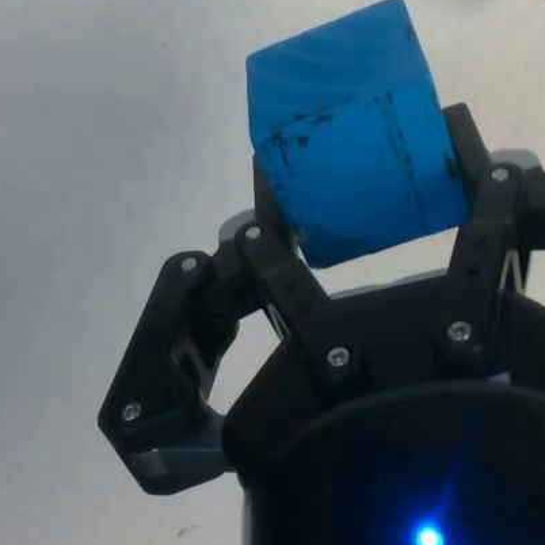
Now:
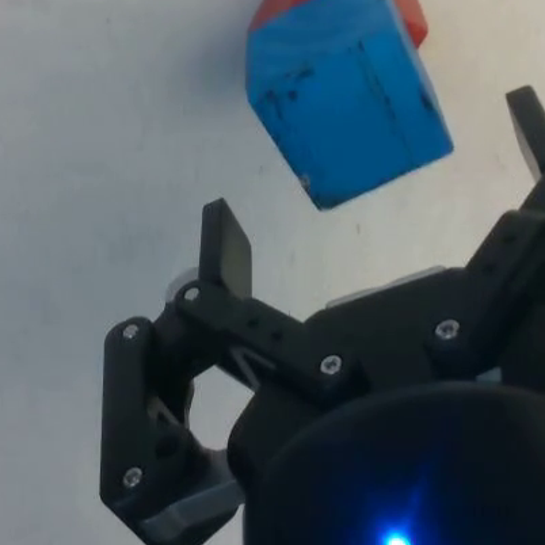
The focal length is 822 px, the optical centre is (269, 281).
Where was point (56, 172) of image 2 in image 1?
[213, 17]
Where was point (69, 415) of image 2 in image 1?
[113, 309]
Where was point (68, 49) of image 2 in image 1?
out of view
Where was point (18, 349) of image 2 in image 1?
[91, 216]
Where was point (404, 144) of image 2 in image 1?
moved
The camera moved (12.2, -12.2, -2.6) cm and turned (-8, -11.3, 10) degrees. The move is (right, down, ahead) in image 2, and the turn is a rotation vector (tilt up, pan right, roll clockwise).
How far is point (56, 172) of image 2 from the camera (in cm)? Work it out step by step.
In image 1: (213, 17)
Lens distortion: small
With the camera's turn undone = (213, 17) rotated by (8, 11.3, -10) degrees = (318, -116)
Shift in y = -116 − 172 = -288 px
Pixels from centre = -116 − 281 = -397 px
Depth = (focal length × move down − pixels from centre × move ahead) / shift = (822 × (-12.2) − (-397) × (-2.6)) / (-288) = (-10028.4 − 1032.2) / (-288) = -11060.6 / (-288) = 38.4 cm
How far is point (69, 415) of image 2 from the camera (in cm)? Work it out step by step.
In image 1: (113, 309)
Lens distortion: small
With the camera's turn undone = (113, 309) rotated by (8, 11.3, -10) degrees = (273, 207)
Shift in y = 207 − 415 = -208 px
Pixels from centre = 207 − 281 = -74 px
Depth = (focal length × move down − pixels from centre × move ahead) / shift = (822 × (-12.2) − (-74) × (-2.6)) / (-208) = (-10028.4 − 192.4) / (-208) = -10220.8 / (-208) = 49.1 cm
